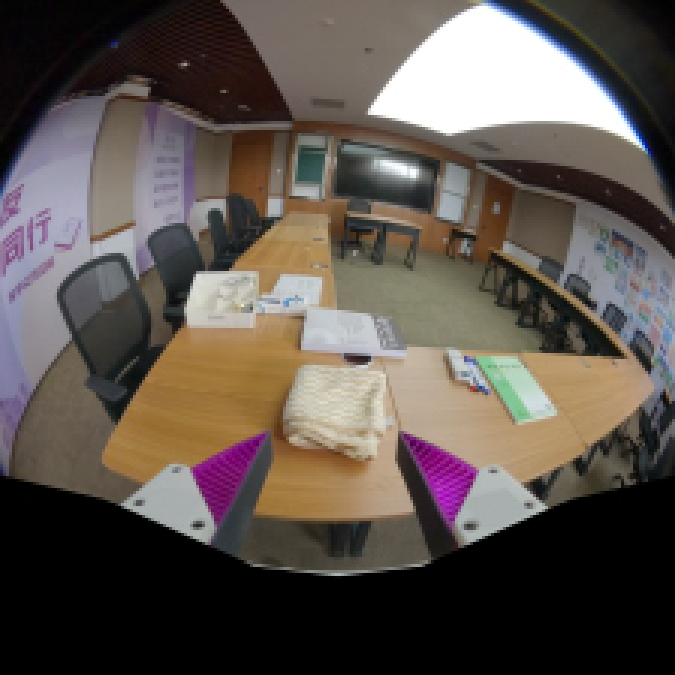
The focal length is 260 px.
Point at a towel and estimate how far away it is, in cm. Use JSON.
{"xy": [326, 405], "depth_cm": 46.5}
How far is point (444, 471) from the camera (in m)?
0.10
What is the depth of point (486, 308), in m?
3.36
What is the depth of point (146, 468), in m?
0.32
